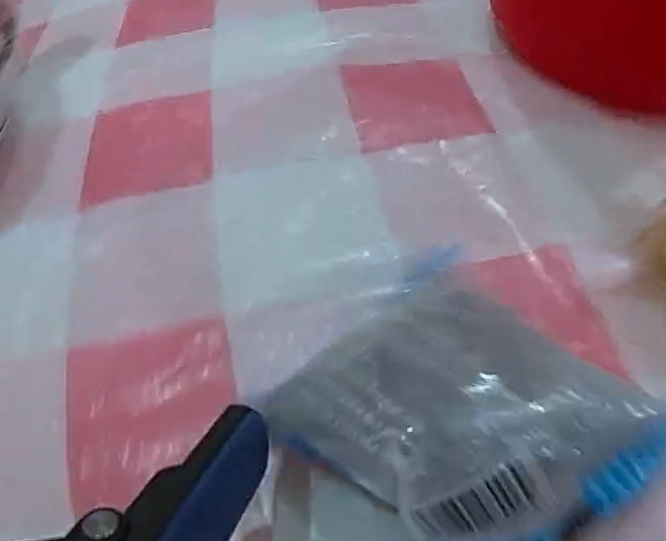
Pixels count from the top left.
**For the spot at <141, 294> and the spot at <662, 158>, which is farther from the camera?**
That's the spot at <662, 158>.

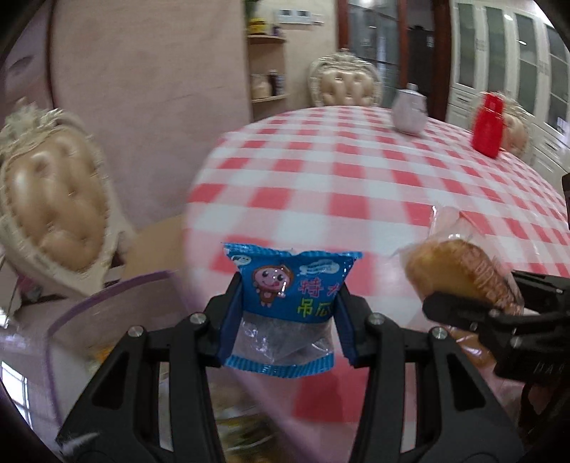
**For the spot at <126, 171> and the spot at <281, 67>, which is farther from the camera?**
That's the spot at <281, 67>.

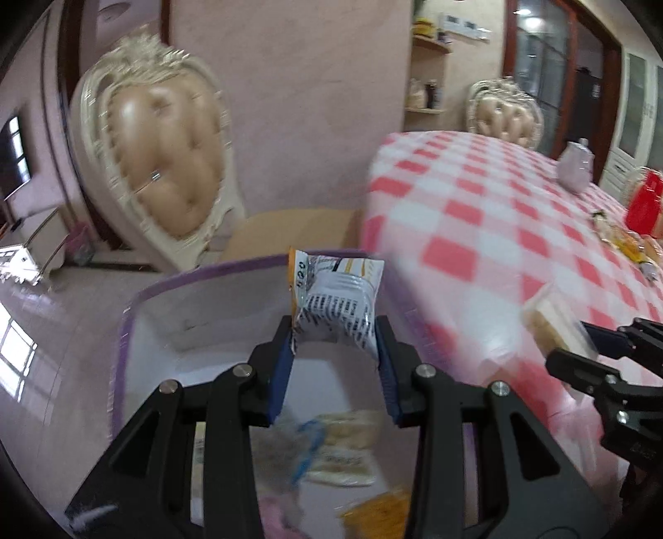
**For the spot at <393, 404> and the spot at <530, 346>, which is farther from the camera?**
That's the spot at <530, 346>.

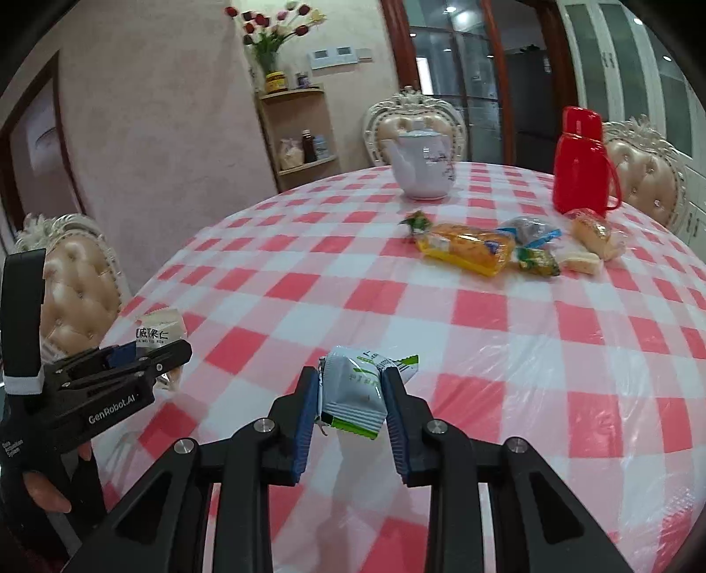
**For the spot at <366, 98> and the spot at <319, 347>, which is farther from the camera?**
That's the spot at <366, 98>.

